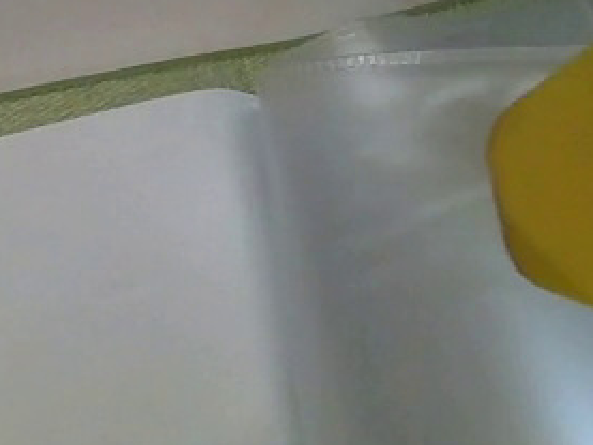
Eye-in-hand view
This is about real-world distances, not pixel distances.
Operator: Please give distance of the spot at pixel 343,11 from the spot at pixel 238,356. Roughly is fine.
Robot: about 5 cm
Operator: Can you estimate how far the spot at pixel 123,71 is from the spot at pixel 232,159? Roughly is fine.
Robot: about 2 cm
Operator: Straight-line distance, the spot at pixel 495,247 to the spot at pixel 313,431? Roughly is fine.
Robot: about 4 cm
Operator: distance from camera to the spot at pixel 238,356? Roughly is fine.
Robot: about 11 cm
